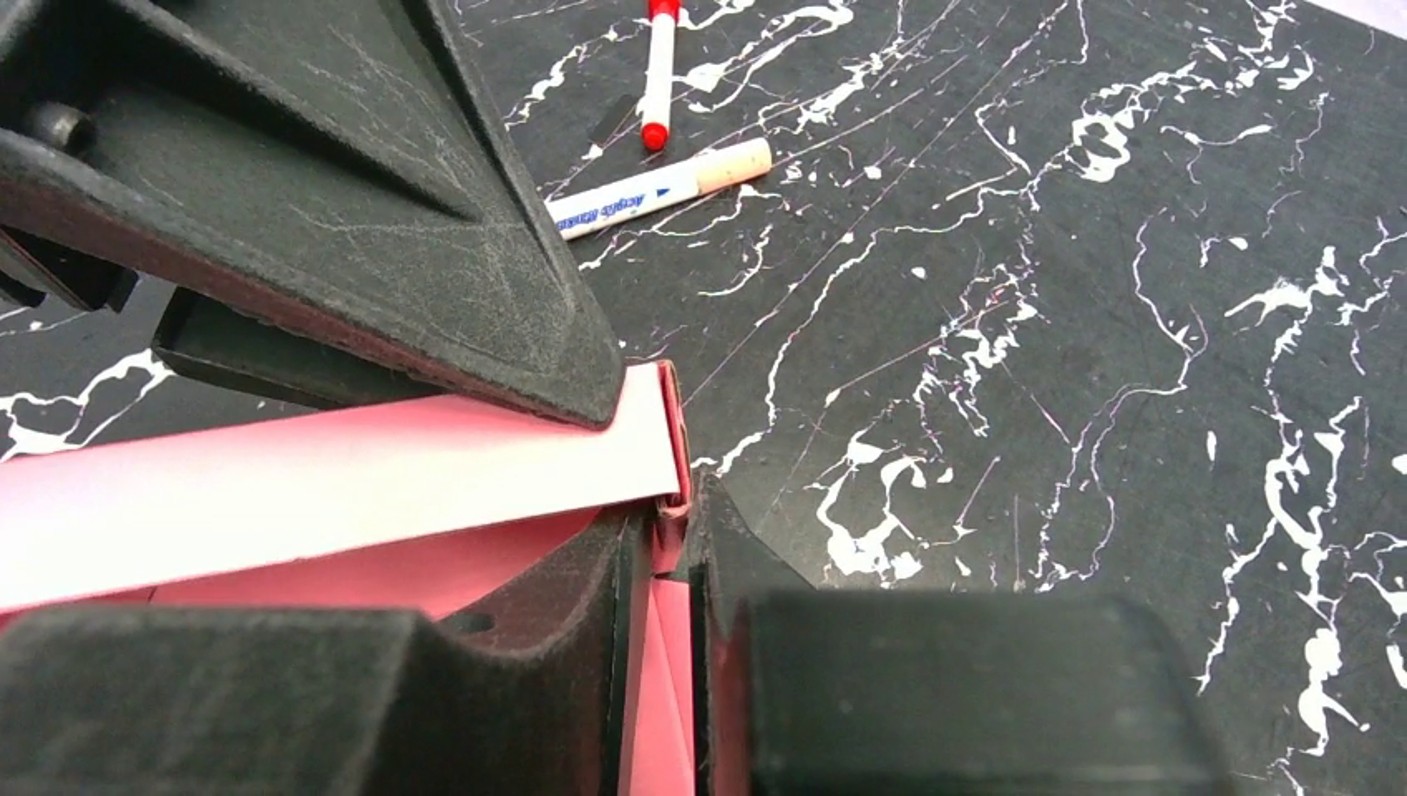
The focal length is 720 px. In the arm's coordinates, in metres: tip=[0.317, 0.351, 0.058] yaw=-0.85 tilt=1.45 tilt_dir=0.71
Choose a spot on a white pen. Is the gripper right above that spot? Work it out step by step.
White pen: pixel (725, 166)
Where the gripper would land: (666, 490)
Gap right in the picture ≈ 0.019 m
Gap up in the picture ≈ 0.138 m
Picture right, in the arm's axes = (cos(yaw), sin(yaw)) = (cos(-0.85), sin(-0.85)) = (0.660, -0.751)
Picture up, in the arm's axes = (-sin(yaw), cos(yaw)) = (0.751, 0.660)
Move = gap right * picture right + gap up * picture up = 0.019 * (0.660, -0.751) + 0.138 * (0.751, 0.660) = (0.116, 0.077) m
Goal = tip + move = (0.317, 0.351) + (0.116, 0.077) = (0.433, 0.428) m
Distance to move = sqrt(0.116^2 + 0.077^2) = 0.139 m
Lined up (within 0.02 m)? 0.139 >= 0.02, so no
